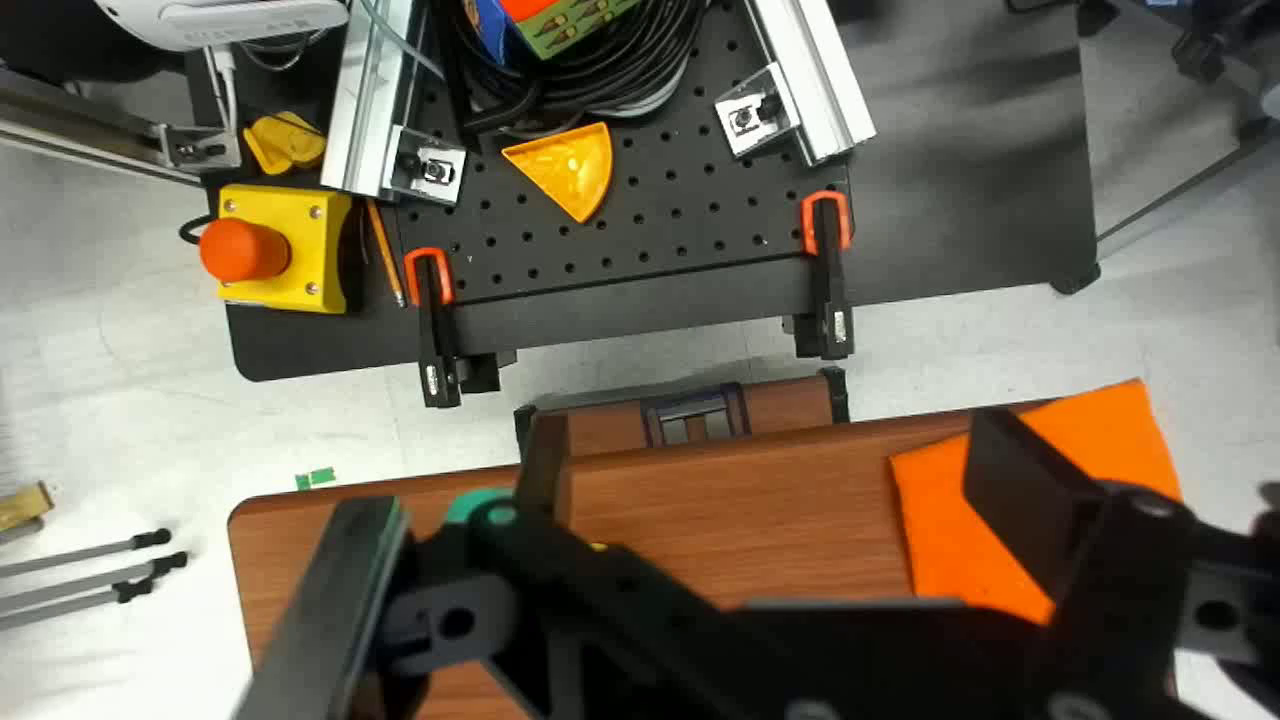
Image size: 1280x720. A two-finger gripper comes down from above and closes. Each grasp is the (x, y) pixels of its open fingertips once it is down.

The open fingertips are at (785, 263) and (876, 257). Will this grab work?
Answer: Yes

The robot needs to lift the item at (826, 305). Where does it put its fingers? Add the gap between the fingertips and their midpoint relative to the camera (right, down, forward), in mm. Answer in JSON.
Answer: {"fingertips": [[797, 279], [854, 272]], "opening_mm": 36, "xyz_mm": [118, -55, 471]}

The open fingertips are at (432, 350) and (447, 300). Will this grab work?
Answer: No

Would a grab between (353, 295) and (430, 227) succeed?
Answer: No

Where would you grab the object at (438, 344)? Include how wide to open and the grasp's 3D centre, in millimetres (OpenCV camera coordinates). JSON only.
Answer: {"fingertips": [[414, 329], [465, 322]], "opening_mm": 36, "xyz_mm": [-138, -24, 501]}

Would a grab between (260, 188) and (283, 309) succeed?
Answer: Yes

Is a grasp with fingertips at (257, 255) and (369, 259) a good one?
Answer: No

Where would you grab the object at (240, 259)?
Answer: [[253, 299], [254, 204]]

